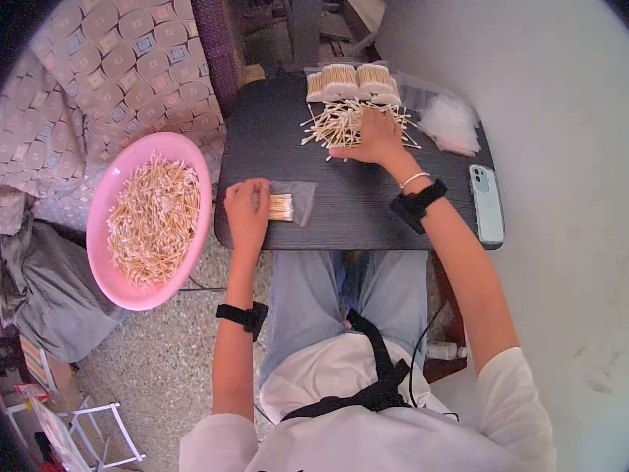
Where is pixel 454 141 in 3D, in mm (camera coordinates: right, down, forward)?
(287, -203, 415)

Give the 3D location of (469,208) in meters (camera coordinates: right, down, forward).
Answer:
(0.302, -0.058, 0.402)

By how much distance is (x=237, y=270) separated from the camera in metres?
0.343

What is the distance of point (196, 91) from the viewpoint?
0.390 m

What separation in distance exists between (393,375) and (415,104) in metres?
0.547

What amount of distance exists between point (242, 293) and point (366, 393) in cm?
25.5

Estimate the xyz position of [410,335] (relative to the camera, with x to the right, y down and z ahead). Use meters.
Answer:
(0.195, 0.204, 0.435)

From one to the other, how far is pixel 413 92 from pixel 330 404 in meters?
0.650

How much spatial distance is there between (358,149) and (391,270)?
0.258 meters

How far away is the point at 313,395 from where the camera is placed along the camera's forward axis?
341mm

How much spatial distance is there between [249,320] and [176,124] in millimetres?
458

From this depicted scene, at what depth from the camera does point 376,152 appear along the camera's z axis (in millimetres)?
325

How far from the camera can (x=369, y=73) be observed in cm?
39.6

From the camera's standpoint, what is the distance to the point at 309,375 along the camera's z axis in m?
0.369

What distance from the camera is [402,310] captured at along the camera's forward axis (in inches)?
17.69

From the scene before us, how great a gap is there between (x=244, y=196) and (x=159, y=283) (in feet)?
0.817

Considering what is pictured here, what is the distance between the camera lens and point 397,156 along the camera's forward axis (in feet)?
0.998

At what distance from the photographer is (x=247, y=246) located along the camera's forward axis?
0.349 meters
